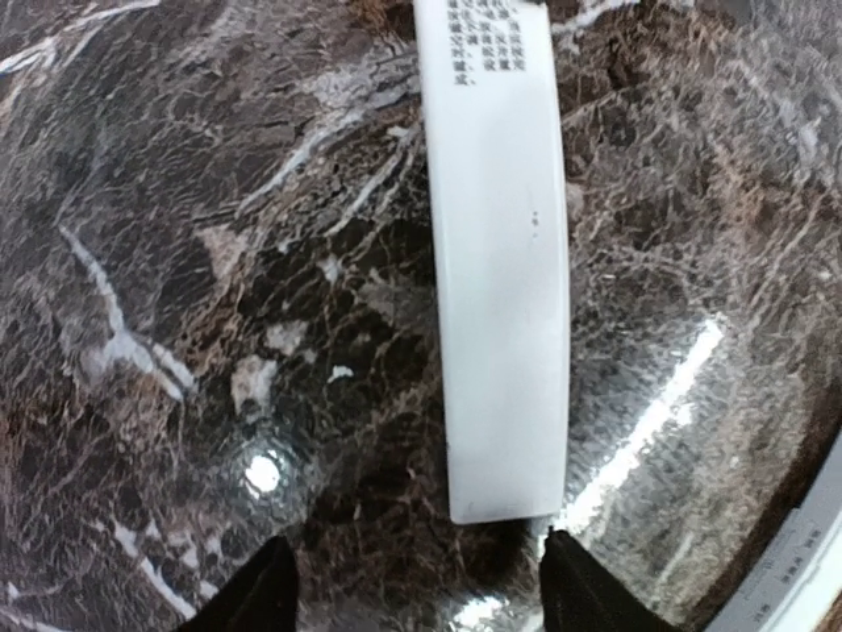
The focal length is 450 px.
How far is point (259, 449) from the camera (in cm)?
10.7
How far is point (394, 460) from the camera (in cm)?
10.6
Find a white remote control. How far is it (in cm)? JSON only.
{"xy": [490, 95], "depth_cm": 8.3}
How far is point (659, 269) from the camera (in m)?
0.109
